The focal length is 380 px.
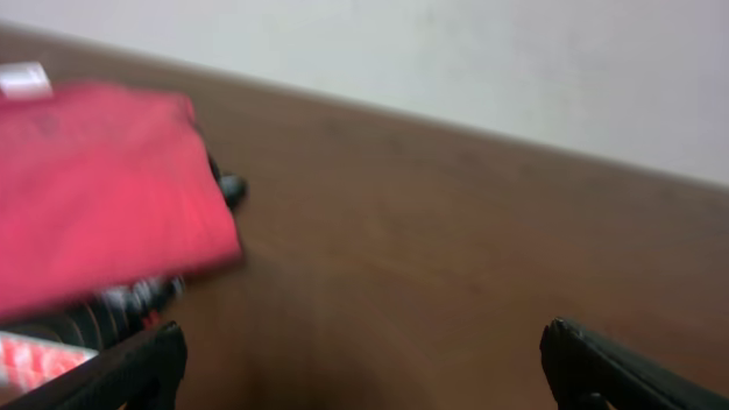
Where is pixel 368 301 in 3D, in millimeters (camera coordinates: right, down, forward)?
(3, 76, 299)

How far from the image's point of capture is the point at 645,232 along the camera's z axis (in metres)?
0.482

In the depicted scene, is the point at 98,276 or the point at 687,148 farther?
the point at 687,148

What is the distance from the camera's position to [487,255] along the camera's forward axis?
0.375m

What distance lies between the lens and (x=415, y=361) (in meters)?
0.266

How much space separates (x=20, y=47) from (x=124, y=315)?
50.3cm

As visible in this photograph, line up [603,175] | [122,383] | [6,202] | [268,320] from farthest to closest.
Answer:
[603,175] → [268,320] → [6,202] → [122,383]

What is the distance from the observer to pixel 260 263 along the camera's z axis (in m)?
0.304

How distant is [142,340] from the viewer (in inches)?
3.13

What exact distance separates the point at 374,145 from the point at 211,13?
0.297 metres

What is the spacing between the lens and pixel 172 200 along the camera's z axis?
0.788 feet

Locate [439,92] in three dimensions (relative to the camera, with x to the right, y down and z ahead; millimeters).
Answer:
(115, -172, 579)

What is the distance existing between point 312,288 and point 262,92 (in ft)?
1.185

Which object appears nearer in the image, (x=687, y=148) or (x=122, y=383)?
(x=122, y=383)

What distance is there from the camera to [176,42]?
1.803 ft

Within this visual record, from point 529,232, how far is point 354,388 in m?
0.278

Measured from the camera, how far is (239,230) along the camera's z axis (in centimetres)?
32.8

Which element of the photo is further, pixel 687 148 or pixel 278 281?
pixel 687 148

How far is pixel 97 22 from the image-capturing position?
1.766 ft

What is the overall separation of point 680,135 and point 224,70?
0.731m

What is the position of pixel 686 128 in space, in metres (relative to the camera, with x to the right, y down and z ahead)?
(0.516, -0.122, 0.598)

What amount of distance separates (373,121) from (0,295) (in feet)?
1.482

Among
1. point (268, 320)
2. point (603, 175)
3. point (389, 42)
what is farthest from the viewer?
point (603, 175)
